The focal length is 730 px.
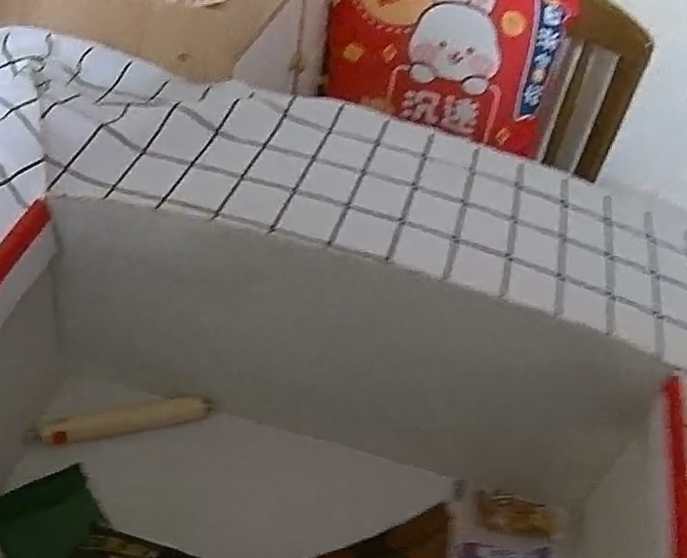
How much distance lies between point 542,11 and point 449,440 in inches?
33.25

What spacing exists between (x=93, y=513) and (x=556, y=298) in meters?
0.321

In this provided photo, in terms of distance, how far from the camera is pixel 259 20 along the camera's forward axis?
680 mm

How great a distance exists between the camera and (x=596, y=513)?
1.028 ft

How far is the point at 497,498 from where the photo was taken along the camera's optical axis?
335 mm

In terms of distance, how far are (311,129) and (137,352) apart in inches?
11.49

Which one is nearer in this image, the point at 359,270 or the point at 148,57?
the point at 359,270

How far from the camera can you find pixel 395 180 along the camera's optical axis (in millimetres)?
536

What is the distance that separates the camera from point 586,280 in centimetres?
49.1

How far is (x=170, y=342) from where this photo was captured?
329 mm

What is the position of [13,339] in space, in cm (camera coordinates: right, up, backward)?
(-13.5, -2.2, -27.9)

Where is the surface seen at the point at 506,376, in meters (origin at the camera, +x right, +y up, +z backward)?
(0.069, -0.039, -0.303)

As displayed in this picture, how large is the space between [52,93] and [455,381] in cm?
37.5

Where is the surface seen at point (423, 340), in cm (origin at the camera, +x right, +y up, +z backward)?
(3.3, -2.5, -30.4)

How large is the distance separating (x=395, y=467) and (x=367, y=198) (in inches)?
8.88

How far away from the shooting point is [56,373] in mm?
331

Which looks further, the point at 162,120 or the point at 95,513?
the point at 162,120

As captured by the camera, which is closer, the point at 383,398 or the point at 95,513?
the point at 95,513

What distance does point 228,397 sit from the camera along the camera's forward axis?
1.124 ft

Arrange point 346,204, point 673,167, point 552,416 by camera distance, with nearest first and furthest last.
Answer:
point 552,416 → point 346,204 → point 673,167

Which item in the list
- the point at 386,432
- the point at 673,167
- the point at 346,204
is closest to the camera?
the point at 386,432

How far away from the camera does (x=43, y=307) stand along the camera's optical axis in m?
0.305

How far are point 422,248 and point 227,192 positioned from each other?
13.6cm
